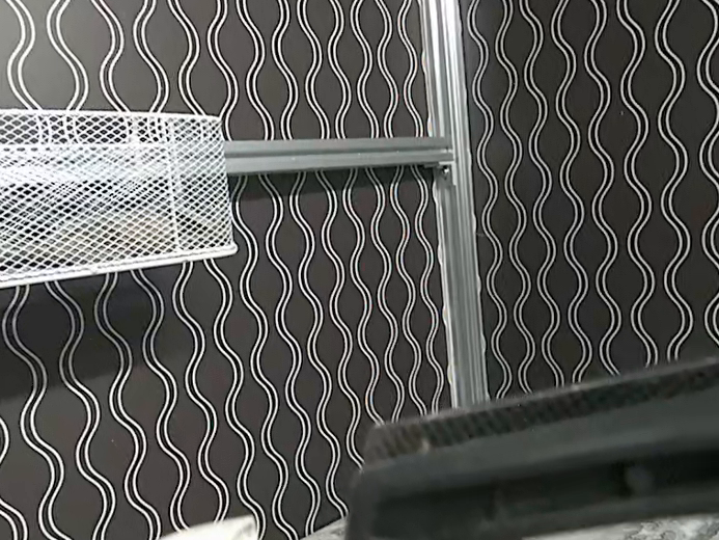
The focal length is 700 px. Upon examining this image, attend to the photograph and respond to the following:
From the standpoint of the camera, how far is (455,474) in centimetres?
7.5

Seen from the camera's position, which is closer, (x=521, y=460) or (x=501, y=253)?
(x=521, y=460)

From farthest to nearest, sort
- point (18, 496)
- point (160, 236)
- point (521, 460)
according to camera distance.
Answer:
1. point (18, 496)
2. point (160, 236)
3. point (521, 460)

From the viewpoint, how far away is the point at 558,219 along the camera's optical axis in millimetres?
890

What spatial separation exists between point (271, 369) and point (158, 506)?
189 mm

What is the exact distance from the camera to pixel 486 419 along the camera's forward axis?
9.4 centimetres

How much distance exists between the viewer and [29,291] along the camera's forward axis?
0.609 metres

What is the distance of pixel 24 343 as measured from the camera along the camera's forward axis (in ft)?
1.969

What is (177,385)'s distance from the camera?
70.1 cm

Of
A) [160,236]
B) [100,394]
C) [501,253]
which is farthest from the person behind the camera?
[501,253]

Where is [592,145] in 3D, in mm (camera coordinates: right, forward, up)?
(272, 844, 130)

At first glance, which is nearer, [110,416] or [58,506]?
[58,506]

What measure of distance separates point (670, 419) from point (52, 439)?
0.633 m

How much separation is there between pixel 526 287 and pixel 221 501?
476 millimetres

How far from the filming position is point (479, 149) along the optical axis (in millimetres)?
969

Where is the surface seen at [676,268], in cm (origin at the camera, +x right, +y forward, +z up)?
(35.0, 78.5, -0.2)

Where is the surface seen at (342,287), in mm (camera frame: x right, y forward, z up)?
(-22, 865, -23)

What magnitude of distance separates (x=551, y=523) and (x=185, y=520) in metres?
0.686

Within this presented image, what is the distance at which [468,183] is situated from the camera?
0.981 meters

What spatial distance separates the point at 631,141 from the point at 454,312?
316 millimetres

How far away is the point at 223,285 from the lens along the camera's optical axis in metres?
0.747

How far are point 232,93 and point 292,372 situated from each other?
0.960 feet
